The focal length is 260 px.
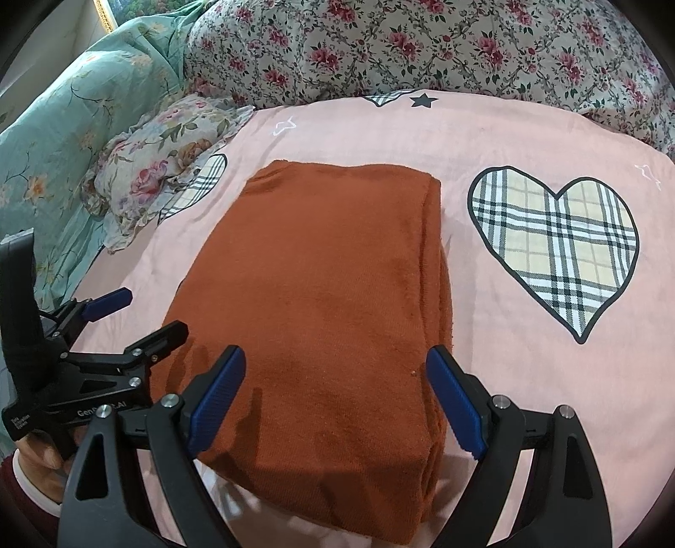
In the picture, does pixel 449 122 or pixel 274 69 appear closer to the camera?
pixel 449 122

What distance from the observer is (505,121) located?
9.28 inches

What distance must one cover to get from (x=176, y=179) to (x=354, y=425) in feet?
1.778

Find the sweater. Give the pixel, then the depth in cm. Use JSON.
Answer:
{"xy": [329, 295], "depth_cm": 15.9}

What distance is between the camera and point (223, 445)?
12.4 centimetres

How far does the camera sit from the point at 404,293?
14.5cm

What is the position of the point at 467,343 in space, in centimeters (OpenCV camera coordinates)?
(9.0, 4.3, 15.7)

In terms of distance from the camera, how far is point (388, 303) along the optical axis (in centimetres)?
14.5

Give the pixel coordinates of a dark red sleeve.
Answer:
(28, 511)

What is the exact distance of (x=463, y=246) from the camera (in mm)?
199

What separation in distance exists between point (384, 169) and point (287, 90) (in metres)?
0.367

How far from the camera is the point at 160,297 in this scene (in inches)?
10.66

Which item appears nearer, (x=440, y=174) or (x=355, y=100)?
(x=440, y=174)

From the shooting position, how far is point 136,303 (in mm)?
281

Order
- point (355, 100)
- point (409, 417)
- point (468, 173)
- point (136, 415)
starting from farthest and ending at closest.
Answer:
point (355, 100), point (468, 173), point (409, 417), point (136, 415)

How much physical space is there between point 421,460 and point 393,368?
5.1 cm

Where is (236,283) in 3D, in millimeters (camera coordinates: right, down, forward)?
(-72, 1, 185)

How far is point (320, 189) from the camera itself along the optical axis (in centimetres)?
23.3

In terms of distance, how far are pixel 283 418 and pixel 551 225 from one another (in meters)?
0.265
